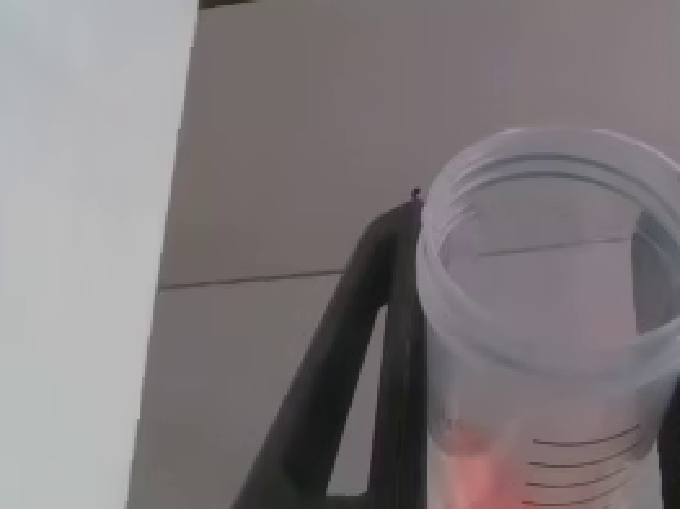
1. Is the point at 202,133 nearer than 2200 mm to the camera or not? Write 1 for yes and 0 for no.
1
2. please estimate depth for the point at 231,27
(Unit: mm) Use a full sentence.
The point at 231,27 sits 1226 mm from the camera.
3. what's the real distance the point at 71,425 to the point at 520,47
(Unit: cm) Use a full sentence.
The vector from the point at 71,425 to the point at 520,47 has a length of 90.9 cm.
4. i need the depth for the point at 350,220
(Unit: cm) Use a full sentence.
In this image, the depth of the point at 350,220 is roughly 122.2 cm.
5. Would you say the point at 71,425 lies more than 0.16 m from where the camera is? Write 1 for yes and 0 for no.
1
